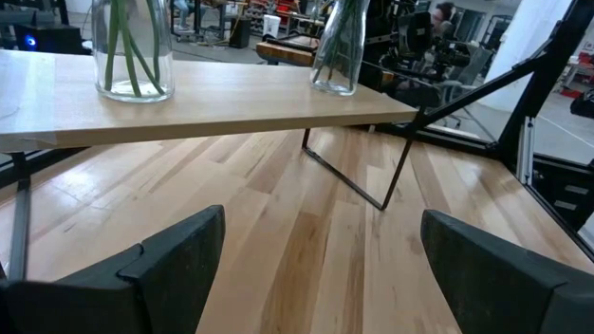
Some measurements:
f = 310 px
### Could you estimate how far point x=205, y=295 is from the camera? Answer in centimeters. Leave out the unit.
9.1

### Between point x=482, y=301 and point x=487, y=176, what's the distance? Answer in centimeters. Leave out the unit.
63.2

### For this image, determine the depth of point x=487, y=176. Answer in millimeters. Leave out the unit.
610

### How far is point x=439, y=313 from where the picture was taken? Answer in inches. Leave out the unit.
11.6

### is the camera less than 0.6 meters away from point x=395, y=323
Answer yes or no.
Yes

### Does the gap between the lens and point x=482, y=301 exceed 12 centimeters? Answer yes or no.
No

